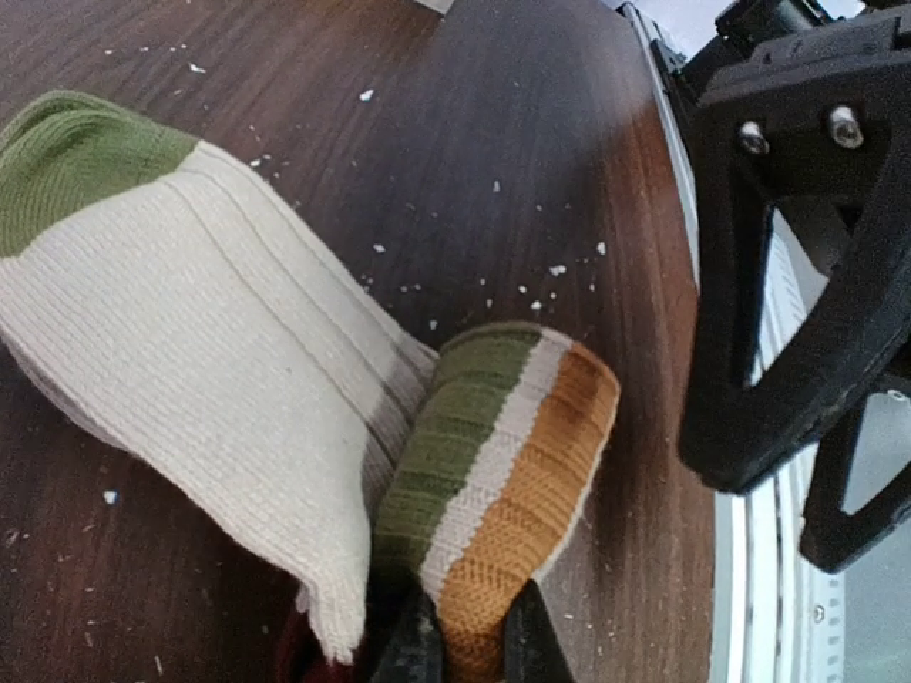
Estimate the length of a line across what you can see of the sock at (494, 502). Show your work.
Real size: about 3.7 cm
Edge pixels: (400, 464), (569, 532)
Apparent size = sqrt((569 - 400)^2 + (532 - 464)^2) = 182 px
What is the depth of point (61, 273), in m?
0.07
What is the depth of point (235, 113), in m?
0.14
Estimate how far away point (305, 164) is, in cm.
14.2
